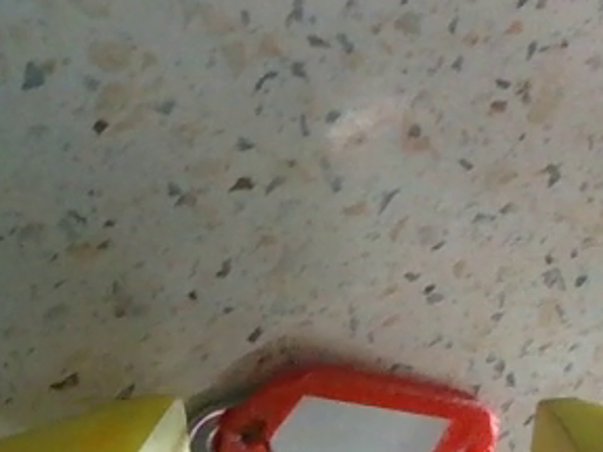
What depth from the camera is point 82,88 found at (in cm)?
8.5

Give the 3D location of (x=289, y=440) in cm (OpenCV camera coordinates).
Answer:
(-0.1, 2.9, 11.6)

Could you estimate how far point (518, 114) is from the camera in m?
0.108

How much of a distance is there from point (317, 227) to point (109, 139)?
2.9cm

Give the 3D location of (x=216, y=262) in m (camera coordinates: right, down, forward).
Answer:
(-0.010, 0.004, 0.100)

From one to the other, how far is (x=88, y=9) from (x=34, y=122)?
0.013m

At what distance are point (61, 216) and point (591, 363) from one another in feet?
0.300

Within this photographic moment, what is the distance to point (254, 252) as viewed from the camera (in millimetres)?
102

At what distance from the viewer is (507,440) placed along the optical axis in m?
0.137

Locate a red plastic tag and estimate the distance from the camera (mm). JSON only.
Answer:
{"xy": [361, 442], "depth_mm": 121}

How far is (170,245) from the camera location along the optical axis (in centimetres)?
9.7

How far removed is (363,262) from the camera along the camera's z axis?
0.109 m

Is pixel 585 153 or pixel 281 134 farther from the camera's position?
pixel 585 153

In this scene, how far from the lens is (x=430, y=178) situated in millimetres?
107

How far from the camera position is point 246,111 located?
9.3cm

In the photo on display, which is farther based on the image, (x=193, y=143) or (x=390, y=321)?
(x=390, y=321)

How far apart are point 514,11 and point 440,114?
1.6cm
